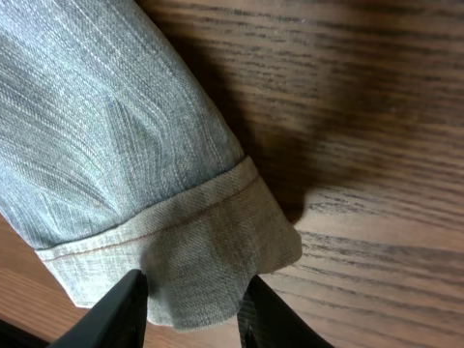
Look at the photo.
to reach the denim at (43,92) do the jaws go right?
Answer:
no
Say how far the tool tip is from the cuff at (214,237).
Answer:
approximately 1.7 cm
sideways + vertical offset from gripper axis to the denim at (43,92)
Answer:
left 4.9 cm; up 5.2 cm
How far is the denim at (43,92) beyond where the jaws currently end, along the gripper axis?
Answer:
approximately 3.5 cm
